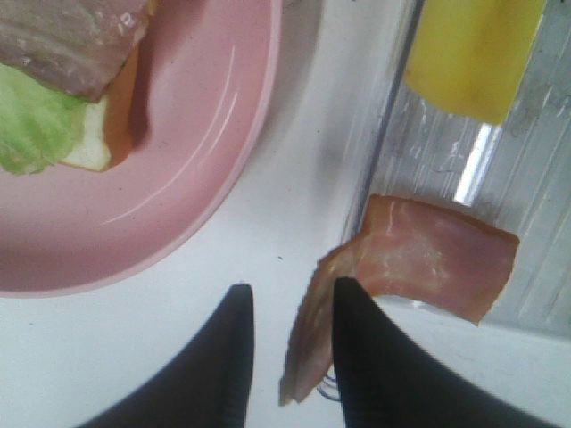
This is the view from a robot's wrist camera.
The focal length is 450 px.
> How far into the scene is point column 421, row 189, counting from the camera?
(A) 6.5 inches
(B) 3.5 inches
(A)
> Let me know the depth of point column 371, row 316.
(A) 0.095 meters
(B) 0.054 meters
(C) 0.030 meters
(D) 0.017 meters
(A)
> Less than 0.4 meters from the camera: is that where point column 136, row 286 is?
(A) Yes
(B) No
(A)
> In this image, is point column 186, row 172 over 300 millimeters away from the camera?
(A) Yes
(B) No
(B)
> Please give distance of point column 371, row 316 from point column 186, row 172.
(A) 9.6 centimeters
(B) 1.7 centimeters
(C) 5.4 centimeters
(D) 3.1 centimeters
(A)
